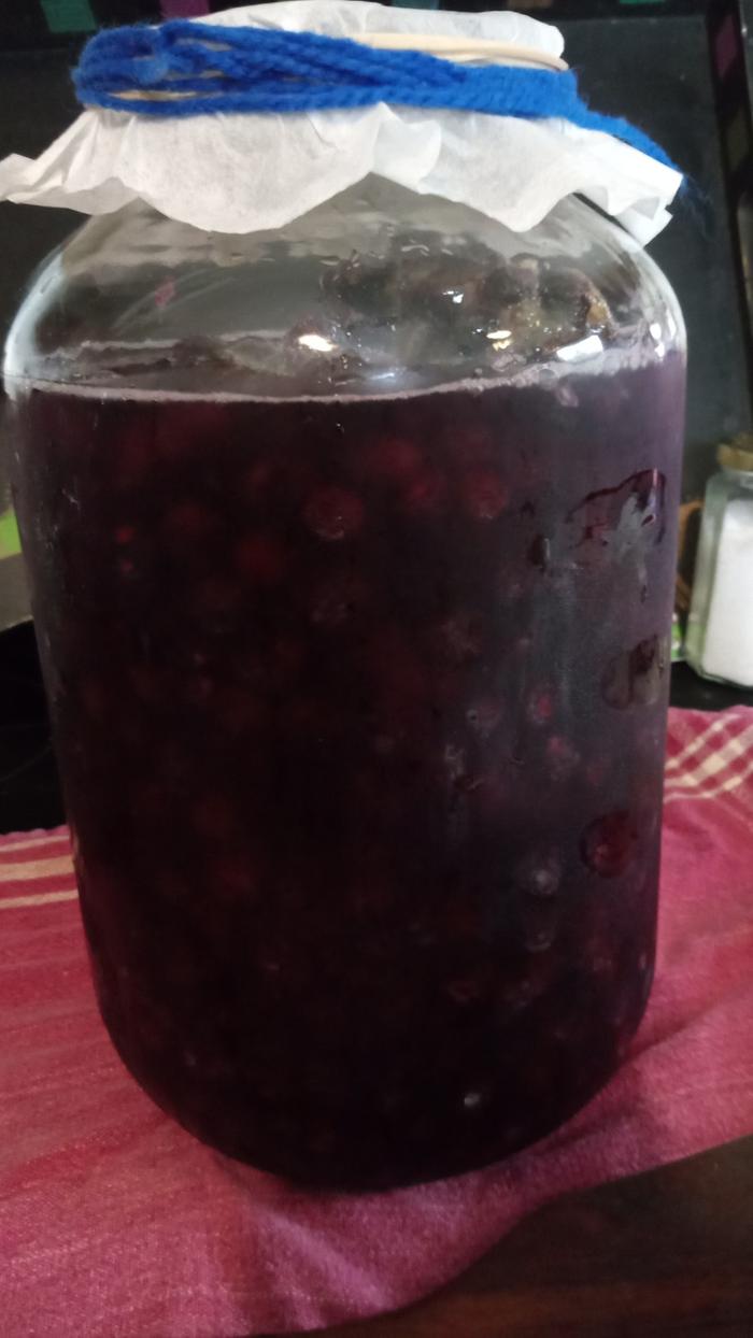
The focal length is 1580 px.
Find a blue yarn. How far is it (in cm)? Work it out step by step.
Location: (314, 80)
Opposite edges: (82, 59), (652, 139)
Size in the image = √((652 − 82)² + (139 − 59)²) = 576 px
Physical size ≈ 12.5 cm
Distance from the camera = focal length × physical size ÷ size in the image = 1580 × 12.5 ÷ 576 = 34.3 cm
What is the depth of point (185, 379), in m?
0.354
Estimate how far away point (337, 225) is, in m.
0.375
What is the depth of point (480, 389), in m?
0.347
